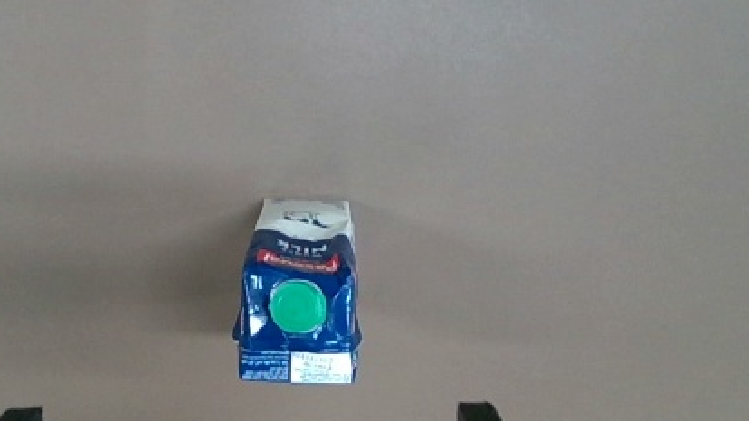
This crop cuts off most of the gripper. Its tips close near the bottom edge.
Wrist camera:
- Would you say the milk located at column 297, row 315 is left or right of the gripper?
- That's right.
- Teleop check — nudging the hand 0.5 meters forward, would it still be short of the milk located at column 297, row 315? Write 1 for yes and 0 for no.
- 0
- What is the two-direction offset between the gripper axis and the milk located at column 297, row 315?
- The gripper should go 0.013 meters right and 0.062 meters down.
